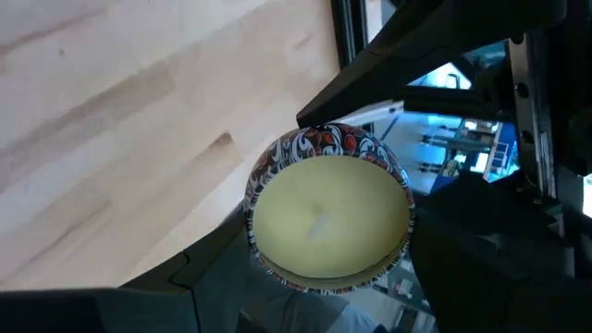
Question: What is the depth value of the candle near (329, 217)? [m] No need to be exact. Number only.
Answer: 0.11

Question: Point (333, 61) vs point (122, 154), which is nearer the lens?
Answer: point (122, 154)

Question: From the camera's viewpoint, is point (573, 253) closer in than point (123, 226)? True or false?
Answer: True

Question: Which would the camera see as farther away: point (268, 247) or point (487, 258)?
Answer: point (268, 247)

